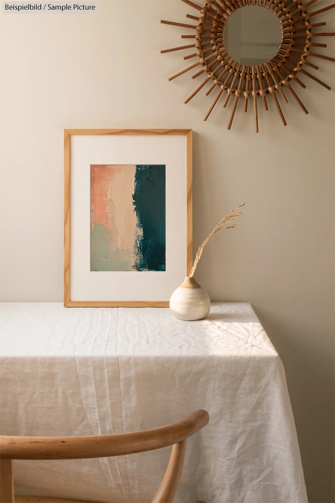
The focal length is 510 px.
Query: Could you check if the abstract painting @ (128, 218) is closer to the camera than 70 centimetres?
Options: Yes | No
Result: No
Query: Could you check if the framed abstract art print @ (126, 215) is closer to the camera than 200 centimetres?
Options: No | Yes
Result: Yes
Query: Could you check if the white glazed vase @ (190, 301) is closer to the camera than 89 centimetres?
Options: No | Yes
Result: No
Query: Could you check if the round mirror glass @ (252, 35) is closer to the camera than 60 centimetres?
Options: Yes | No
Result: No
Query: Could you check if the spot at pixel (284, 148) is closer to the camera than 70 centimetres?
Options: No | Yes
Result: No
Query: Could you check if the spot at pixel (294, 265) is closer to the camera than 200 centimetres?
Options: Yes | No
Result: Yes
